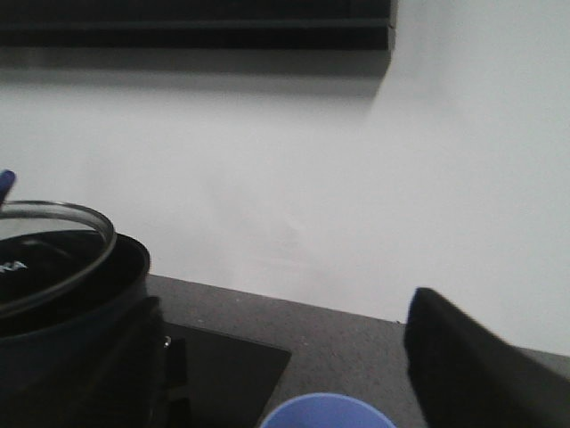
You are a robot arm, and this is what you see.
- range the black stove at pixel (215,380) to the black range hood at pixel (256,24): 0.34m.
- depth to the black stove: 0.43m.
